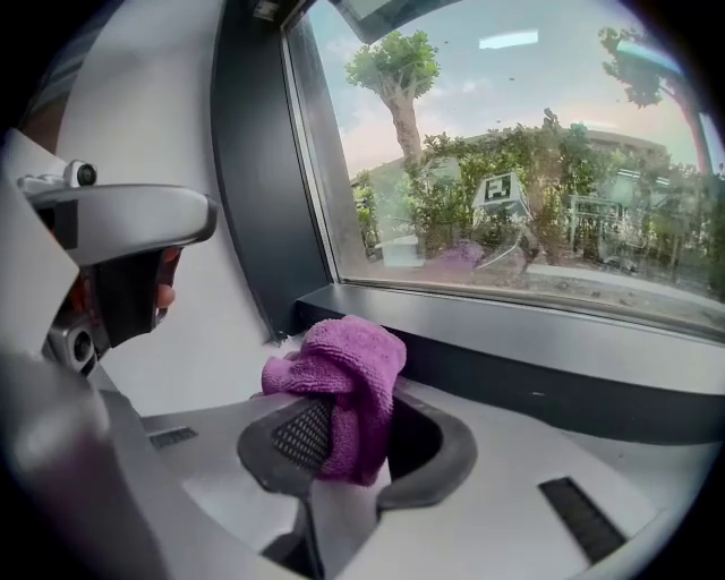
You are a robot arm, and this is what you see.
Relative to the camera, pixel <450, 318> sits at a depth of 131 millimetres.
From where the picture was taken, pixel <225, 296> is about 201 millimetres away.
By my estimate, pixel <367, 435> is 74 millimetres from the camera.
The photo places pixel <329, 309> at a depth of 193 millimetres.
Between pixel <465, 369> and pixel <369, 280>, the object deeper in the scene is pixel <369, 280>.
Along the camera's viewing axis, pixel <384, 278> is 235 millimetres out.
Between pixel <465, 369> and pixel <450, 318>, the distance is 45 millimetres.
